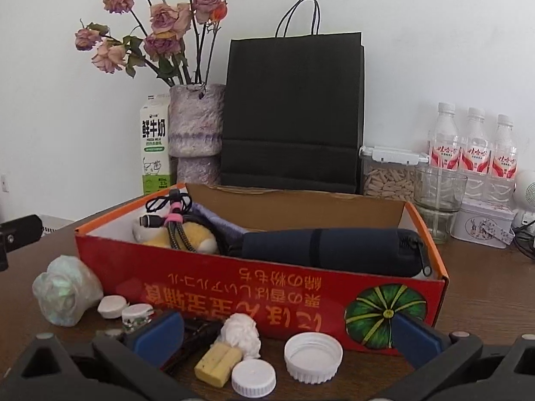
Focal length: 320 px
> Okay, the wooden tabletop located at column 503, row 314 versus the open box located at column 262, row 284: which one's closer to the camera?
I'd say the open box.
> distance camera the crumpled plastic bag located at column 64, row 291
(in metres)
Around 0.221 metres.
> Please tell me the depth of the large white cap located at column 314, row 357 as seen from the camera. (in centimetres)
The camera is 21.1 centimetres from the large white cap located at column 314, row 357.
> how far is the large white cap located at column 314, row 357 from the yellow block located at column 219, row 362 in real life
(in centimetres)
It's about 6.6 centimetres.
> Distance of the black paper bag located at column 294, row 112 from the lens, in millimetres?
526 millimetres.
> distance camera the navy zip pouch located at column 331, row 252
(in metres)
Somewhere near 0.206 metres.
